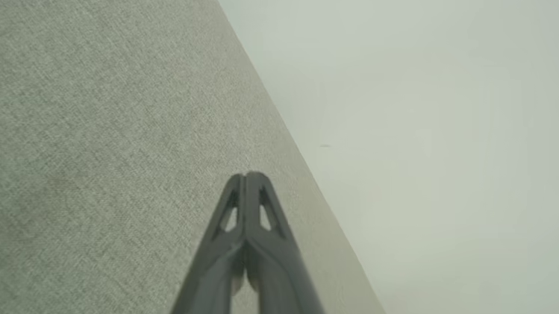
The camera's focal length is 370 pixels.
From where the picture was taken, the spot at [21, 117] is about 15 cm away.
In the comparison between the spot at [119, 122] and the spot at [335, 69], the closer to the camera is the spot at [119, 122].
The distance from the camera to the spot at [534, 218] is 73 cm.
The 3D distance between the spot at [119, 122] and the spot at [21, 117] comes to 6 cm.
